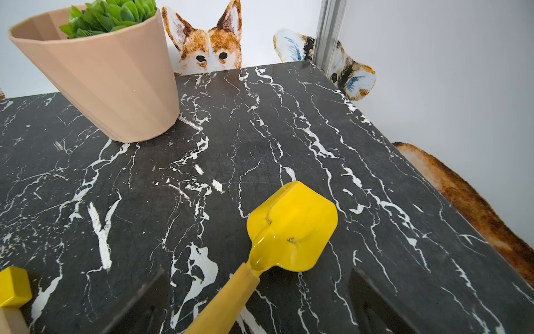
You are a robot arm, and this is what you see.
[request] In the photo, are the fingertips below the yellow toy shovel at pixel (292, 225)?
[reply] Yes.
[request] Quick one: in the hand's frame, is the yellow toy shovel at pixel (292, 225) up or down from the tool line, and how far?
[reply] Down: 21 mm.
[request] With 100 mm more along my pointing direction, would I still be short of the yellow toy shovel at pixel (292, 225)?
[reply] No.
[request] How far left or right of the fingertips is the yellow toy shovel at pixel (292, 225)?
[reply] Right: 26 mm.
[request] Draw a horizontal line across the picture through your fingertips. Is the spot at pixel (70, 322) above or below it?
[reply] Below.
